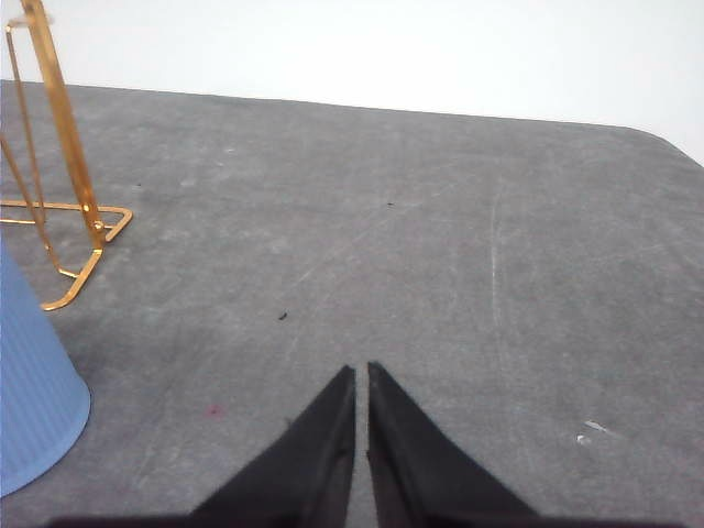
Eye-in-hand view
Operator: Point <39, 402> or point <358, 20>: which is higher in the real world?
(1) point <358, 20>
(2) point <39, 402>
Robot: (1)
